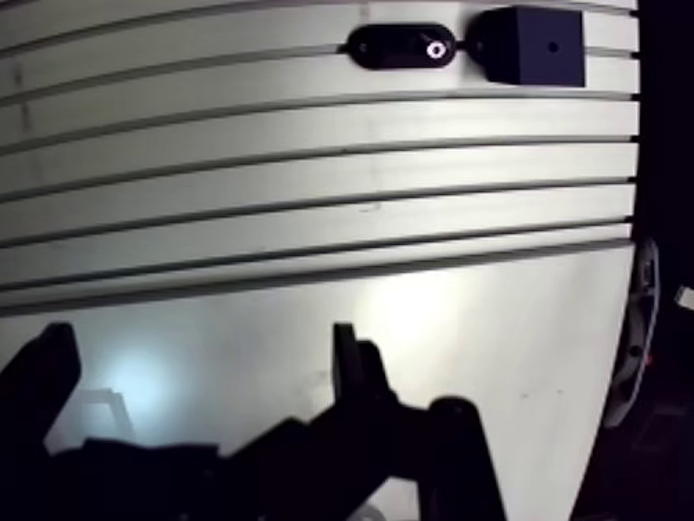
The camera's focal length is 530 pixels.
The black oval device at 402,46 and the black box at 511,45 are ten centimetres apart.
